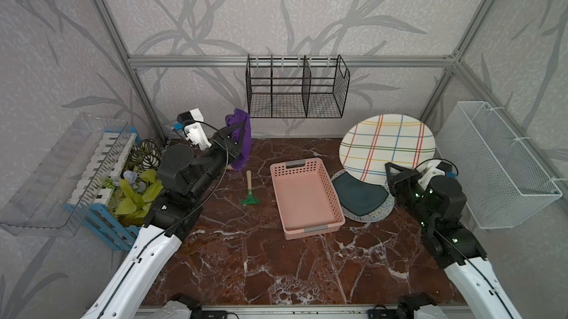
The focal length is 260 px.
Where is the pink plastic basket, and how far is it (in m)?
(306, 195), 1.022 m
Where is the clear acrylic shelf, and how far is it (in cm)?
(64, 181), 70.9 cm
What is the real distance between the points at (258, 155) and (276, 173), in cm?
16.0
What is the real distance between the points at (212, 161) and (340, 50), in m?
0.681
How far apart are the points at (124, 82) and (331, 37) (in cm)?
77.3
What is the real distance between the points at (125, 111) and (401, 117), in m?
0.963
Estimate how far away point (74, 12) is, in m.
0.739
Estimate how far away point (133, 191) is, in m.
0.737
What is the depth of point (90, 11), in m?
0.792
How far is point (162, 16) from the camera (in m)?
0.860
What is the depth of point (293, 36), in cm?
91.8
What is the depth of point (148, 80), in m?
1.033
